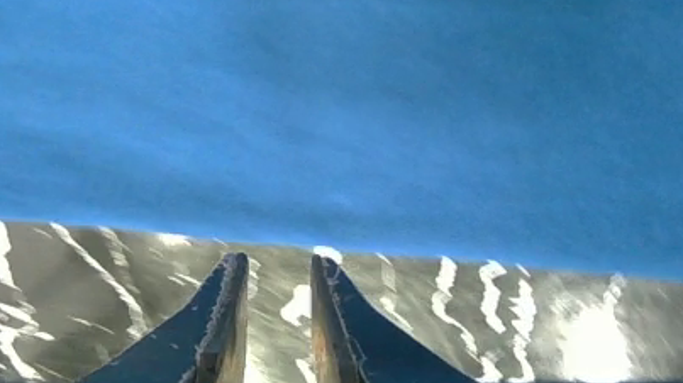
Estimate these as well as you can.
1. Do I correct left or right to get aligned with the blue cloth @ x=512, y=21?
right
2. Suppose you drive the end effector forward by 2 inches. Would you still come up short of the blue cloth @ x=512, y=21?
yes
